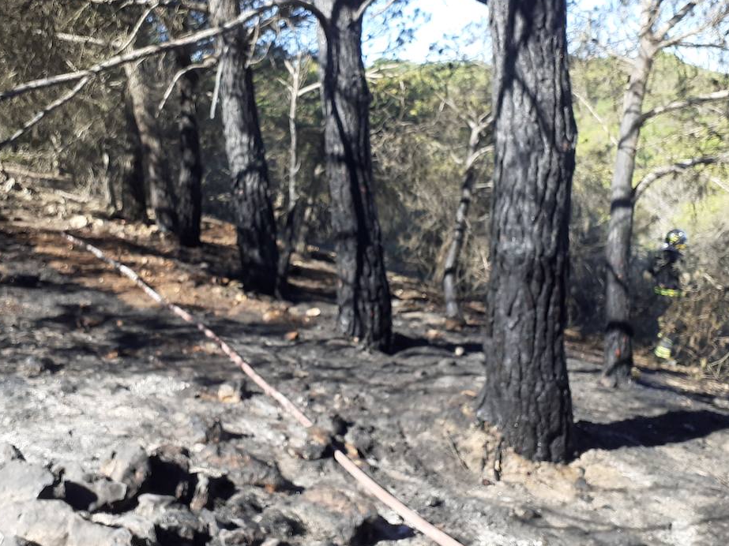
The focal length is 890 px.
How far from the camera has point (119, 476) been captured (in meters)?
4.32

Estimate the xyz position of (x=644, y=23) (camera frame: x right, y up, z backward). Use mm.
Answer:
(2701, 2424, -8801)

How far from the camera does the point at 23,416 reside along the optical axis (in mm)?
5346

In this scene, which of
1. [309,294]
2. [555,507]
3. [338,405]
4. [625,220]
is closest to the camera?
[555,507]

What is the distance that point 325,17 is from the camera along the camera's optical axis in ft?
25.9

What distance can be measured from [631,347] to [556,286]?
326 cm

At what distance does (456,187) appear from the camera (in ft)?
51.2

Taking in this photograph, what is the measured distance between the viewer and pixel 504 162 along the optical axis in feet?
19.5

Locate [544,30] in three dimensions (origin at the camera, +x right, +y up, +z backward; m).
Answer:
(1.15, 1.56, -5.78)

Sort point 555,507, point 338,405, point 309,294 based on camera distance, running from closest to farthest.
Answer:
point 555,507
point 338,405
point 309,294

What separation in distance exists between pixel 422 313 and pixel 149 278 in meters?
3.38

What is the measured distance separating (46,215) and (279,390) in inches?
337

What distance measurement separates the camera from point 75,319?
7.73 meters

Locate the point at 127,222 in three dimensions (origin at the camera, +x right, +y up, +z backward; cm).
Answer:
(-387, 82, -1435)

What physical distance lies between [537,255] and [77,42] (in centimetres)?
660

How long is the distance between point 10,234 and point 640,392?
7.91m

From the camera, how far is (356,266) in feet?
27.1

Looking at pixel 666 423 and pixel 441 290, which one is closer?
pixel 666 423

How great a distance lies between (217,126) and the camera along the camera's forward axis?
18.2 metres

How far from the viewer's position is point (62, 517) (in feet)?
11.9

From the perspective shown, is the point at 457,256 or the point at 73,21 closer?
the point at 73,21

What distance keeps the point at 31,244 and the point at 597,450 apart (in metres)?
7.62

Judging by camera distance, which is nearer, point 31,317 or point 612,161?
point 31,317
